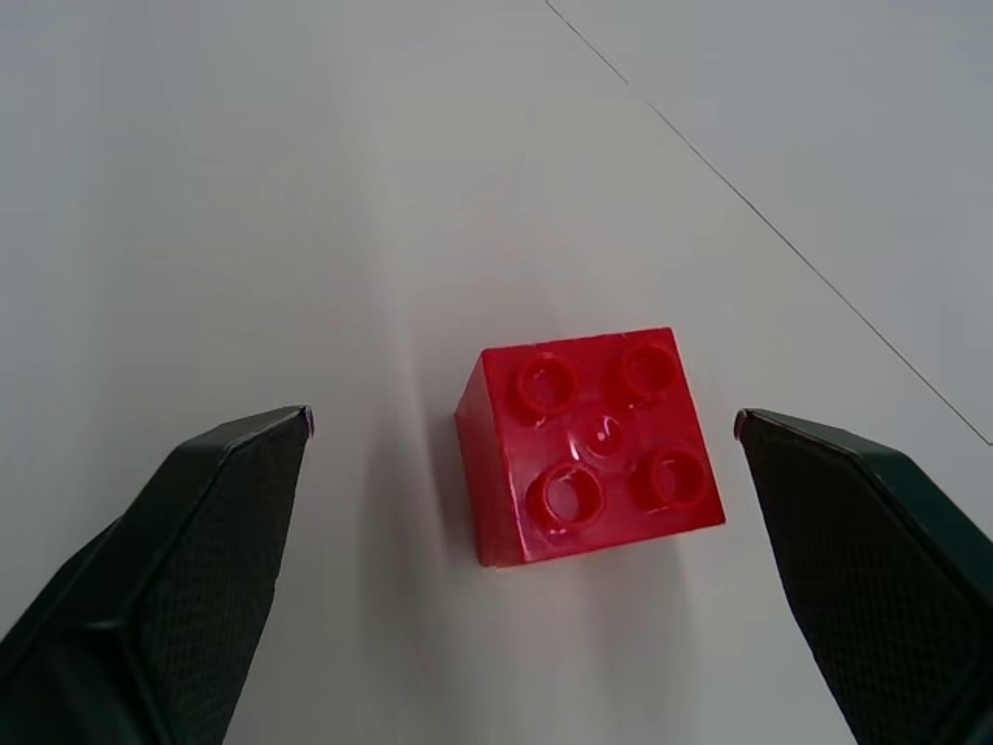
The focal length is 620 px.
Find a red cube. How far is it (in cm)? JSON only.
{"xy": [581, 438], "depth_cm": 9.7}
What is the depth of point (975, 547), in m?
0.060
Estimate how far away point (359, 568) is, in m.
0.112
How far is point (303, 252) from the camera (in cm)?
13.4
